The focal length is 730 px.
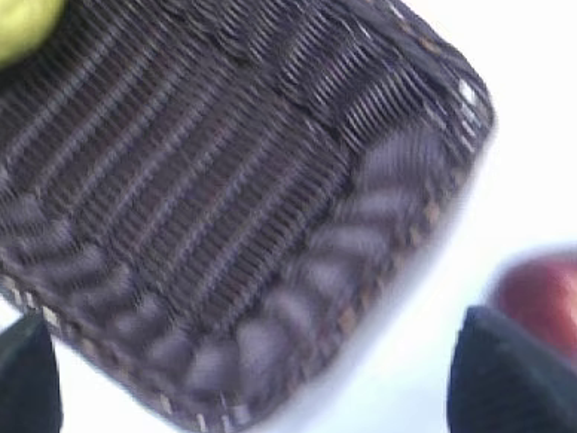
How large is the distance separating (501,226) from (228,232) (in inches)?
5.33

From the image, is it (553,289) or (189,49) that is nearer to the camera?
(553,289)

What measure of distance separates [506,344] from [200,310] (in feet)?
0.907

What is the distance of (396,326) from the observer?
1.159 ft

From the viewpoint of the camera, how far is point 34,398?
10.7 centimetres

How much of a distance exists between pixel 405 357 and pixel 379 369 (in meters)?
0.013

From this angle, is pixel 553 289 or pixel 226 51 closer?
pixel 553 289

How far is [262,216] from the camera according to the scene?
37.6 centimetres

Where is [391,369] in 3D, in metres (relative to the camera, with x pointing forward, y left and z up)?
(0.352, -0.050, -0.074)

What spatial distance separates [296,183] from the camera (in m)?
0.378

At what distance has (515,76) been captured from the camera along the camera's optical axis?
1.196 feet

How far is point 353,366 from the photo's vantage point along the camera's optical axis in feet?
1.156

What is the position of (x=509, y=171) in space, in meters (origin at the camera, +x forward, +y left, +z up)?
(0.360, -0.107, 0.022)

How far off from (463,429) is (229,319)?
10.23 inches

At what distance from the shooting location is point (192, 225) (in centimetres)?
37.7

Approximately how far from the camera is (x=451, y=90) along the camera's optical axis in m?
0.341

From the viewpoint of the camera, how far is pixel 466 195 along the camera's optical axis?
0.359 meters

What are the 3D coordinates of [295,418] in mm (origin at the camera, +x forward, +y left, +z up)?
(351, -3, -97)

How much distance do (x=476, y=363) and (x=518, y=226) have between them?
0.262 metres

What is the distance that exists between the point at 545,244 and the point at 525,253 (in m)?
0.010
